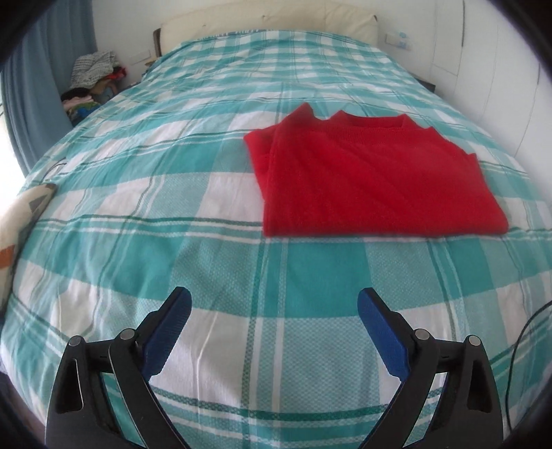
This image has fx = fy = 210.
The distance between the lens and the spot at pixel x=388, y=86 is 56.6 cm.
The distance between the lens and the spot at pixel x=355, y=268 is 17.4 cm.
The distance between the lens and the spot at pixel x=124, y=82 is 130.0 cm.
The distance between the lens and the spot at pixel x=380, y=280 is 16.4 cm.
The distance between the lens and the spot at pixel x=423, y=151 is 25.7 cm.
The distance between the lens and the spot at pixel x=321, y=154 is 24.3 cm.
